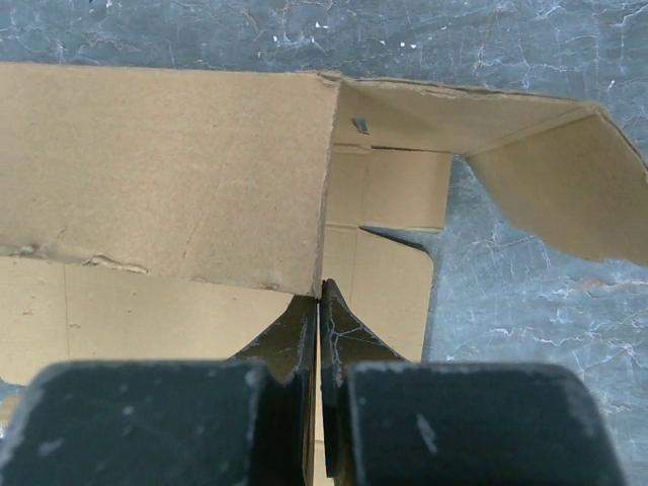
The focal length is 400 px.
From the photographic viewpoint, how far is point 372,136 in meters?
0.230

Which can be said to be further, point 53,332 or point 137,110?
point 53,332

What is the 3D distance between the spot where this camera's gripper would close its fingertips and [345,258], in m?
0.148

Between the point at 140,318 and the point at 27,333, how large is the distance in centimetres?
11.4

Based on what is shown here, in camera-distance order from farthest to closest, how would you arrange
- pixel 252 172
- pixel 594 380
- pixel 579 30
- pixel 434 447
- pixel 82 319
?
pixel 82 319, pixel 594 380, pixel 579 30, pixel 252 172, pixel 434 447

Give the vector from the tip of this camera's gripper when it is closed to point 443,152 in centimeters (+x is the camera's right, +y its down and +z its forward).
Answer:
(8.3, -7.9, 11.6)

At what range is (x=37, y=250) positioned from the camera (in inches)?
4.07

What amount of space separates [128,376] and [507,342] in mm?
304

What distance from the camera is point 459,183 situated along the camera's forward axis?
0.277 metres

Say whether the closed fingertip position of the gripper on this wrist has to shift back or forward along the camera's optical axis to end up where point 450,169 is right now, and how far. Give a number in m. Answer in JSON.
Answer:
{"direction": "forward", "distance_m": 0.119}

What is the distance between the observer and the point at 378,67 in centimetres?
27.2

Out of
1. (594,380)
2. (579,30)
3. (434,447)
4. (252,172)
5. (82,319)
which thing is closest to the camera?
(434,447)

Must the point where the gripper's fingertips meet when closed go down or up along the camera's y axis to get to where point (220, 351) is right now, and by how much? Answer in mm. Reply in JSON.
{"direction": "down", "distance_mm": 72}

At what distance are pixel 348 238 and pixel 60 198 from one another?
20.7cm

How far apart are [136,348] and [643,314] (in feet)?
1.285

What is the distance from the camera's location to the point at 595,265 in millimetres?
271

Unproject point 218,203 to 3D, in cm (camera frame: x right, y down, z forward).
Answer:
(-2.7, -1.1, 10.1)

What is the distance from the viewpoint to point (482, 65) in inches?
10.32

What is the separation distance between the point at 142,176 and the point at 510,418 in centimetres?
10.2

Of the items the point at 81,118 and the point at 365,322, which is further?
the point at 365,322

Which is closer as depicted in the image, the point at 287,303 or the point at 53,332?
the point at 287,303

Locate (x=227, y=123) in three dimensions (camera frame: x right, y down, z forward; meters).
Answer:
(-0.026, -0.033, 0.106)

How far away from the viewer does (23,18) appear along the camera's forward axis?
0.308m

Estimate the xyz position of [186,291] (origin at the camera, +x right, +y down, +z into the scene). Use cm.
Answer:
(-11.2, 3.8, 32.3)

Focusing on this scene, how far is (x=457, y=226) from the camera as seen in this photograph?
0.282 metres

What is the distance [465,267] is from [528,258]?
43 millimetres

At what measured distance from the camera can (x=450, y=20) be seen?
26.1 cm
